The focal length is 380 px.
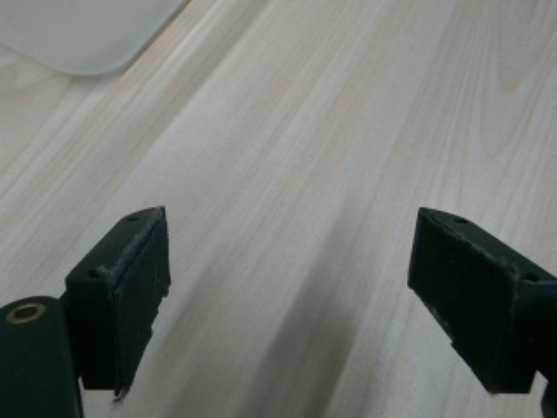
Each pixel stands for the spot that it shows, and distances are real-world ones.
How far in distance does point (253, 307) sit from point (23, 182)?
9.2 centimetres

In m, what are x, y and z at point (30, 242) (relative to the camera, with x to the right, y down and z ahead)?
(-0.083, 0.011, 0.121)

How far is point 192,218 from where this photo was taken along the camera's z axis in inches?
5.21

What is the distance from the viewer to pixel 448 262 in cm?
8.6

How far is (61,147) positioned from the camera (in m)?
0.136

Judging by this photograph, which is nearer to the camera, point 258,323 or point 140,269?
point 140,269

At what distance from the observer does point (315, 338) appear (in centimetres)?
12.2

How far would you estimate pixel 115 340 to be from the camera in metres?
0.064

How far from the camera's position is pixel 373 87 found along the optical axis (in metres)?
0.168

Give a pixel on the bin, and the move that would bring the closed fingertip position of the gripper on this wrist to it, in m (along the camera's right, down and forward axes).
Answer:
(65, 28), offset (-0.095, -0.085, 0.043)

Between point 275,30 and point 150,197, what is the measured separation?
0.325 ft

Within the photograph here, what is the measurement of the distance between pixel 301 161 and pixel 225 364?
7.8cm

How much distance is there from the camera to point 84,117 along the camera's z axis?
0.466ft

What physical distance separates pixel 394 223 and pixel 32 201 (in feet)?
0.426

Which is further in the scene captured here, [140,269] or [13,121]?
[13,121]

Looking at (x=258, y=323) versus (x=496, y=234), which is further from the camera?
(x=496, y=234)

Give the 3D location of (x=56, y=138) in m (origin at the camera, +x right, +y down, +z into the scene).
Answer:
(-0.083, -0.027, 0.137)

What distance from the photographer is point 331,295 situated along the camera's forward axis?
12.8 cm
